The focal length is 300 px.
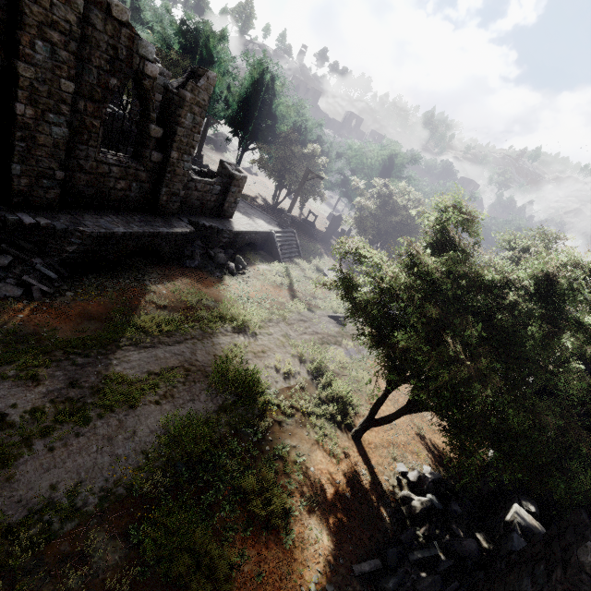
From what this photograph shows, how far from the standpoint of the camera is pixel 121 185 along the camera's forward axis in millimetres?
12023

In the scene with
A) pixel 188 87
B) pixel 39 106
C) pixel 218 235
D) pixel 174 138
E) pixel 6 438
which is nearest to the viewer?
pixel 6 438

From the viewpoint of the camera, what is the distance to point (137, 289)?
11.0m

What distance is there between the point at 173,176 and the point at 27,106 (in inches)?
223

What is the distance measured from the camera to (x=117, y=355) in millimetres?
7957

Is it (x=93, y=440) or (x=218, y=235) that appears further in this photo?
(x=218, y=235)

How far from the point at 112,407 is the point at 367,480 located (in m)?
6.95

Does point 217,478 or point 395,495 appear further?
point 395,495

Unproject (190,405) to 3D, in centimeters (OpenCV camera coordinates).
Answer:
(-271, 285, 764)

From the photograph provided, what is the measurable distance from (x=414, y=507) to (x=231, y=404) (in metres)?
5.72

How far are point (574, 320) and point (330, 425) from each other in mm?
7002

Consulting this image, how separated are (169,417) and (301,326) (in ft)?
27.1

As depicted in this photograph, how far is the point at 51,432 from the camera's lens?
5684mm

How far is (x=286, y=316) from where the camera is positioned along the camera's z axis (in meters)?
14.6

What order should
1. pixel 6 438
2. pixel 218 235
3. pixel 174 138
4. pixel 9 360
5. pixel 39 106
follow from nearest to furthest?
pixel 6 438
pixel 9 360
pixel 39 106
pixel 174 138
pixel 218 235

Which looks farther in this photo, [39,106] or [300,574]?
[39,106]

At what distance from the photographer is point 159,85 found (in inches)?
723

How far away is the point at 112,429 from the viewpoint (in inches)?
247

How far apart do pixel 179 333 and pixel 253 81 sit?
99.8ft

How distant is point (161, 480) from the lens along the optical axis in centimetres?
589

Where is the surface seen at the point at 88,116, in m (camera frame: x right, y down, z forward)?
(-6.83, -5.89, 9.74)

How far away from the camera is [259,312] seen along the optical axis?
44.8 feet

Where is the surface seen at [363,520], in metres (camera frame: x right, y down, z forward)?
(1.67, 5.53, 7.26)
